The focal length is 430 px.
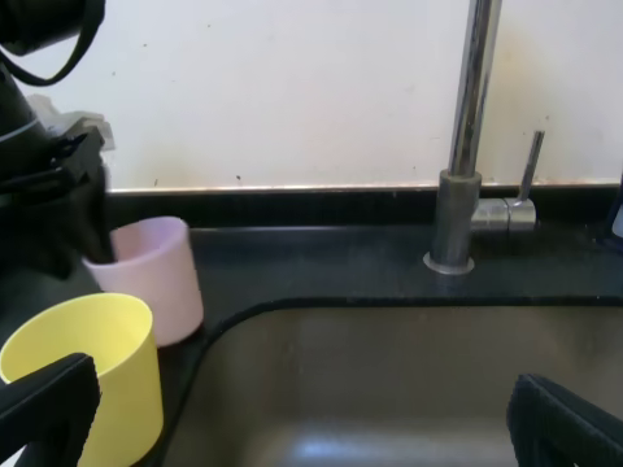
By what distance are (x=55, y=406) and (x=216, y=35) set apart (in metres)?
0.42

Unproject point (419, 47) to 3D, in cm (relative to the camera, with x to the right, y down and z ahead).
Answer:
(10.8, -18.7, 42.9)

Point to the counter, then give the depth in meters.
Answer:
(318, 253), 0.438 meters

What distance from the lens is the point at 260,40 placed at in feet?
1.41

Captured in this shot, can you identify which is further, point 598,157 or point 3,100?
point 598,157

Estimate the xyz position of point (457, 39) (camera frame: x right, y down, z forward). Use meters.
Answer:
(0.144, -0.193, 0.425)

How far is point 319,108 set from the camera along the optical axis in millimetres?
457

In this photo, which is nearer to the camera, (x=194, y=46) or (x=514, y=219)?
(x=514, y=219)

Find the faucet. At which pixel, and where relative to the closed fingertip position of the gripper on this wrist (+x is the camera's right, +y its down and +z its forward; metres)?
[469, 130], offset (0.131, -0.120, 0.255)

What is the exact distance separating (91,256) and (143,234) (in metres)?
0.06

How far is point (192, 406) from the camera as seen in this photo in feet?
0.93

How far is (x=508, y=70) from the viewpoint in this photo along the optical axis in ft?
1.44

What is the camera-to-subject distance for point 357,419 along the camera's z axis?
0.34 m

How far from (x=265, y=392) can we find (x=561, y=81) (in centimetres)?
42.3

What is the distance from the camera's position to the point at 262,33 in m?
0.43

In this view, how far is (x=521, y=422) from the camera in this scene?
94 millimetres

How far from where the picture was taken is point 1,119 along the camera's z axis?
23.1 centimetres

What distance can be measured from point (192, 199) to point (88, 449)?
0.31m

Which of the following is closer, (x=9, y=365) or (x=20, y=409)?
(x=20, y=409)
